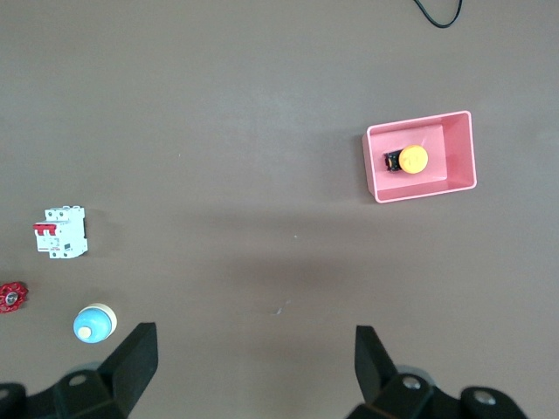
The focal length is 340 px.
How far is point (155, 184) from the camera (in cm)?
55.2
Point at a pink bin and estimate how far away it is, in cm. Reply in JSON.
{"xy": [443, 134], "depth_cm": 53.3}
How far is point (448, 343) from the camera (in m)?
0.586
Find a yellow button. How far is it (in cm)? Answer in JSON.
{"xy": [414, 157], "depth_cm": 46.1}
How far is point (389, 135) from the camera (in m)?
0.535
